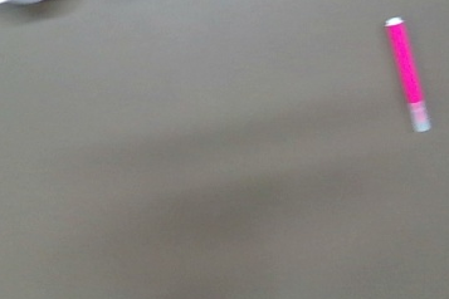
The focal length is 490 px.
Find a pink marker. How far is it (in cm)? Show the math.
Pixel: (398, 32)
Opposite edges: (393, 17), (424, 130)
Size in pixels = sqrt((424 - 393)**2 + (130 - 17)**2) = 117 px
Physical size ~ 13.4 cm
Distance = focal length * physical size / size in pixels = 490 * 13.4 / 117 = 56.1 cm
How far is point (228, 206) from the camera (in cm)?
57.7
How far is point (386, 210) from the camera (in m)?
0.586
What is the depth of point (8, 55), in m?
0.525
